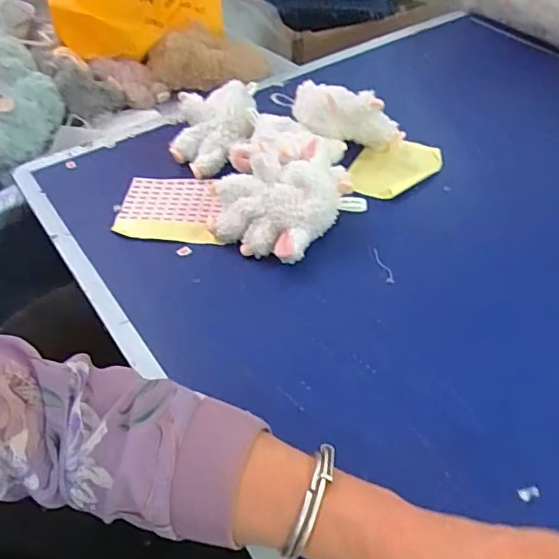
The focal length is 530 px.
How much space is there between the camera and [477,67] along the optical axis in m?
0.822

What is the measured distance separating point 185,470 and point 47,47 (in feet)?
2.098

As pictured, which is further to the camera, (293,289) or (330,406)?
(293,289)

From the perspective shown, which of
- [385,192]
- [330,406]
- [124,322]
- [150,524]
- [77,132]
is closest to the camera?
[150,524]

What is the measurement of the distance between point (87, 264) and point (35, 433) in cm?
23.2

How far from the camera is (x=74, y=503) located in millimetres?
348

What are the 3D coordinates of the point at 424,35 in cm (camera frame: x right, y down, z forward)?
(22.9, -38.6, 84.6)

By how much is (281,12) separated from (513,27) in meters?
0.793

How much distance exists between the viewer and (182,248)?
0.528m

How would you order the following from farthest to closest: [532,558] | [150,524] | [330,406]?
[330,406] → [150,524] → [532,558]

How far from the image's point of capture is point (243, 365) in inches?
17.39

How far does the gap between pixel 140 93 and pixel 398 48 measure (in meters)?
0.405

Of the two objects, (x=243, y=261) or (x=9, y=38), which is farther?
(x=9, y=38)

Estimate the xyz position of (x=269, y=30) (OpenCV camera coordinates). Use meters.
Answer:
(-0.027, -0.648, 1.390)

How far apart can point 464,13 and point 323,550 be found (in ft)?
2.757

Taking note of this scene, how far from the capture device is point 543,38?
2.570 ft

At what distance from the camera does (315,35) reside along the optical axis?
1.404m

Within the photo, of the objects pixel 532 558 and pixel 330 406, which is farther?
pixel 330 406

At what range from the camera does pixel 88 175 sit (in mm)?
611

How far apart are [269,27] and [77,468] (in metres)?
1.313

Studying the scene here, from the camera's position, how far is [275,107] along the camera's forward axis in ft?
2.080

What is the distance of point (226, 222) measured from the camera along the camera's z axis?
1.698 feet

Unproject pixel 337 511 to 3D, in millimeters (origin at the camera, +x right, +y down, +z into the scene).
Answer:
(32, 128, 295)
